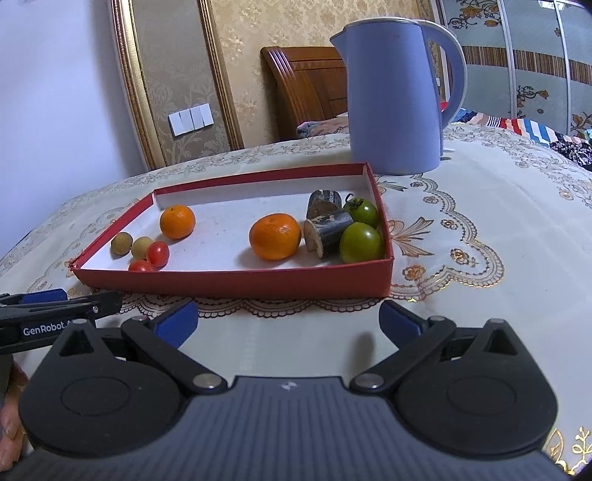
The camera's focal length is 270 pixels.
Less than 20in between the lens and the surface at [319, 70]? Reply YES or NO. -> NO
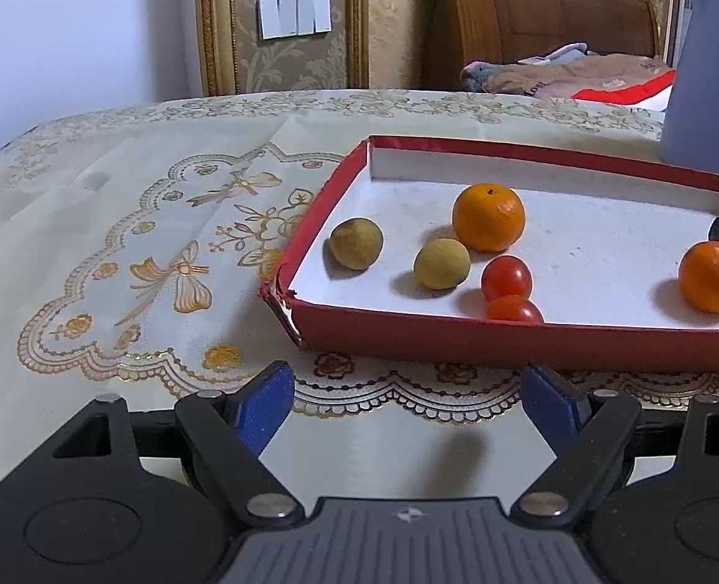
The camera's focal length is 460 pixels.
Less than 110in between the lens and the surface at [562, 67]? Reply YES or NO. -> YES
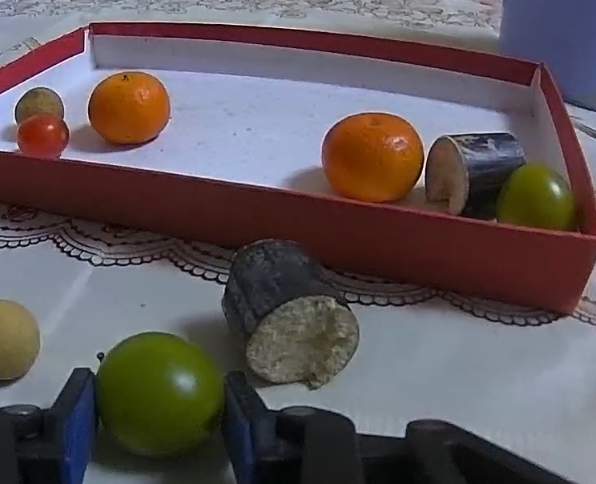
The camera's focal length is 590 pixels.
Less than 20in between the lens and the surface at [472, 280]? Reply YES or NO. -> YES
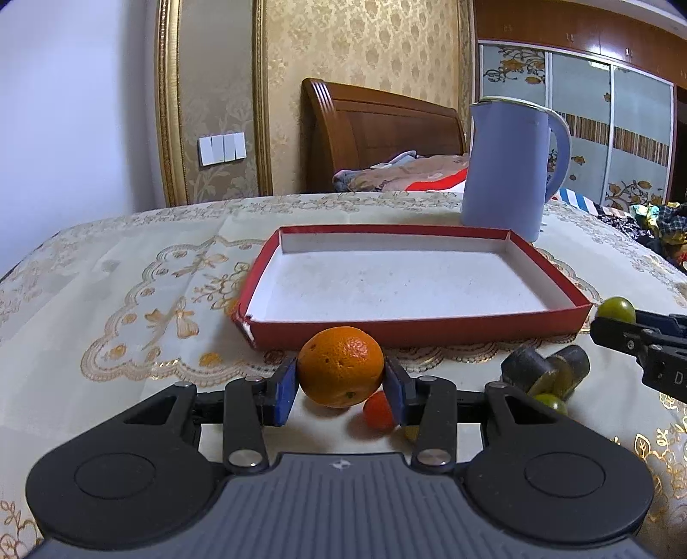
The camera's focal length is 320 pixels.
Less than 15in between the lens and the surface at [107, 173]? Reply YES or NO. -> NO
